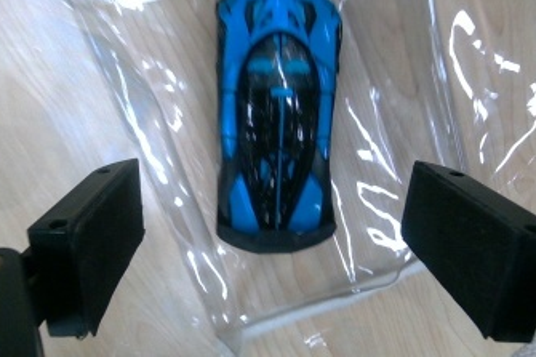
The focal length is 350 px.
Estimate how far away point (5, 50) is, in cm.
19.4
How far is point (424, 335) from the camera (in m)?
0.26
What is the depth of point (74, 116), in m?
0.21
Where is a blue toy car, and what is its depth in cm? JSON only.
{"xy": [279, 28], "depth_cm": 18.4}
